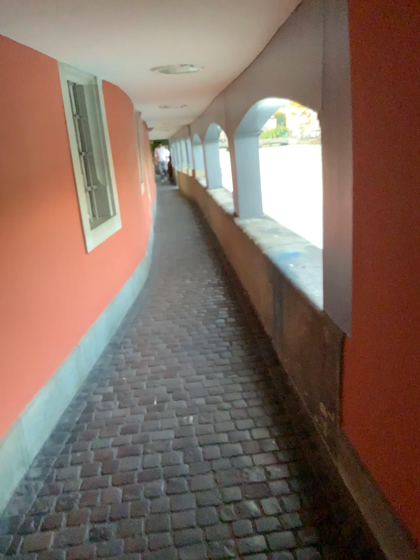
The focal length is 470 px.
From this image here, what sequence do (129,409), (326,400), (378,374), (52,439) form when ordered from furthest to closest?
1. (129,409)
2. (52,439)
3. (326,400)
4. (378,374)

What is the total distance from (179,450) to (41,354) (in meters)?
0.87

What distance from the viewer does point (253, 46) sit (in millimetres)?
2744

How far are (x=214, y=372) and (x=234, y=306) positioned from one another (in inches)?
47.3

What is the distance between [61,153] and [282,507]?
2.30 m

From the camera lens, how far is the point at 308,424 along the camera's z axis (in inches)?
91.9

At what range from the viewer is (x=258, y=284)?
3.91m

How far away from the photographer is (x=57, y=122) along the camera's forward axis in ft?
9.38

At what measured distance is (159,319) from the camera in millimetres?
3994

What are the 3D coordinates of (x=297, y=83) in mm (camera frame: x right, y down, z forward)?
(429, -924, 2279)

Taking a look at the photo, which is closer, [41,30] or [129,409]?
[41,30]

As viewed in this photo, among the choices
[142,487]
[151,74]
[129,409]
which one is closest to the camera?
[142,487]

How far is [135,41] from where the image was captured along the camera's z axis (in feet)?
8.25

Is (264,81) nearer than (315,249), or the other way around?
(264,81)

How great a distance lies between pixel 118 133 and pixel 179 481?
3.27 metres

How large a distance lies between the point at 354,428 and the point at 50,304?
5.55ft

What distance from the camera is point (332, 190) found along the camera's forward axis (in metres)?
1.85

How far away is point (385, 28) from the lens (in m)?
1.28

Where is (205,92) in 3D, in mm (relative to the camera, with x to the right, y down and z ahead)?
(-34, -1819, 4699)

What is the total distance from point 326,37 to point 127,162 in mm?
3093

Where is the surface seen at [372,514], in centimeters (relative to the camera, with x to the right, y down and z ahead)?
(58, 86, 168)

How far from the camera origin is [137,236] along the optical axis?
4.95 metres

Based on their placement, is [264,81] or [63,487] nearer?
[63,487]
